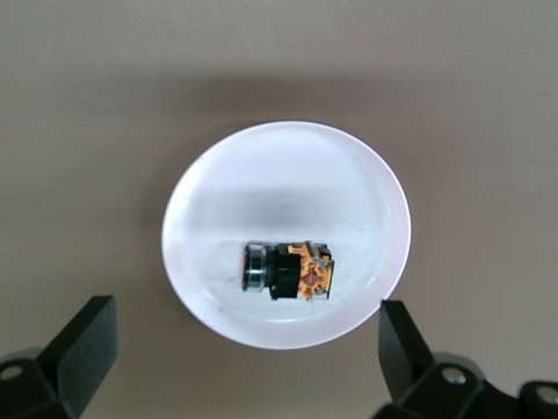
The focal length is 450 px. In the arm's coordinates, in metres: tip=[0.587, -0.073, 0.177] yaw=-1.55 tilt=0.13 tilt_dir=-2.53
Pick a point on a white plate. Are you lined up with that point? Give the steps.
White plate: pixel (276, 182)
Where the gripper would land: (246, 175)
Gap right in the picture ≈ 0.022 m
Gap up in the picture ≈ -0.007 m
Picture right, in the arm's axes = (cos(yaw), sin(yaw)) = (cos(-1.55), sin(-1.55)) = (0.021, -1.000)
Picture up, in the arm's axes = (-sin(yaw), cos(yaw)) = (1.000, 0.021)
Move = gap right · picture right + gap up · picture up = 0.022 · (0.021, -1.000) + (-0.007) · (1.000, 0.021) = (-0.007, -0.022) m
Goal = tip + move = (0.587, -0.073) + (-0.007, -0.022) = (0.580, -0.095) m
Distance to move = √((-0.007)² + (-0.022)²) = 0.023 m
Lined up (within 0.02 m)? 0.023 ≥ 0.02, so no
